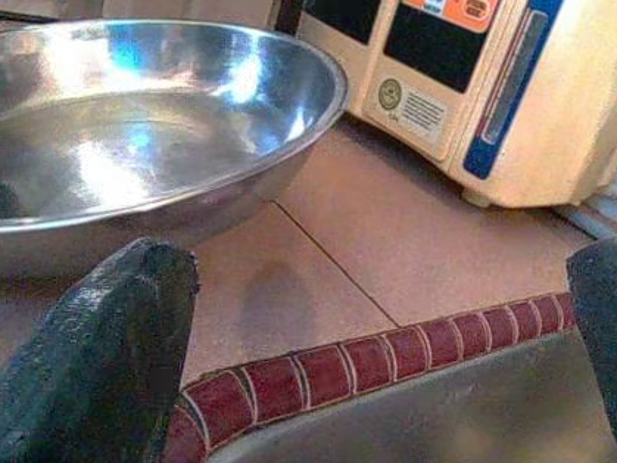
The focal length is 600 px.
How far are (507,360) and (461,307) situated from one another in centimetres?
3.2

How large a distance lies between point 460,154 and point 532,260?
0.068m

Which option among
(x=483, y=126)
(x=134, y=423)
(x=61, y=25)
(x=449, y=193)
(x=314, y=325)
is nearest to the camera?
(x=134, y=423)

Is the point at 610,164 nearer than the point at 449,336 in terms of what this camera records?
No

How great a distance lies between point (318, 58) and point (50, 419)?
19.3 cm

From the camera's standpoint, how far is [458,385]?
23.8 centimetres

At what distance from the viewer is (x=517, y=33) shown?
285 mm

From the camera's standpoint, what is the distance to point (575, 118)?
29.6cm

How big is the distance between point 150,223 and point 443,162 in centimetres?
21.6

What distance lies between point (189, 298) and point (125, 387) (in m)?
0.027

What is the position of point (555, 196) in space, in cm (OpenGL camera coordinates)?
(13.9, 2.0, -32.5)

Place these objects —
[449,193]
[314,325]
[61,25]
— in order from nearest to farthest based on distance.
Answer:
1. [314,325]
2. [61,25]
3. [449,193]

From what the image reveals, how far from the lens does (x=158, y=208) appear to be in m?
0.142

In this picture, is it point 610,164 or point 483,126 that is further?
point 610,164

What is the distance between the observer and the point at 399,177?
35.6 centimetres

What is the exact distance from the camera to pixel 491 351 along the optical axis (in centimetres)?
24.5

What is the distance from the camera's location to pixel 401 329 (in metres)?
0.223

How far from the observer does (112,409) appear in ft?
0.224

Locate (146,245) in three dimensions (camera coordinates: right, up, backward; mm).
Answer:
(-25, -2, -92)

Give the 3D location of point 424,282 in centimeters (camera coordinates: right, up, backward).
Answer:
(5.1, -2.2, -25.9)

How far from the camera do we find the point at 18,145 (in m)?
0.235

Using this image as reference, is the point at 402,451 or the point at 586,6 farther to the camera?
the point at 586,6

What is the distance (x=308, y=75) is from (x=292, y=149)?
8.0 cm
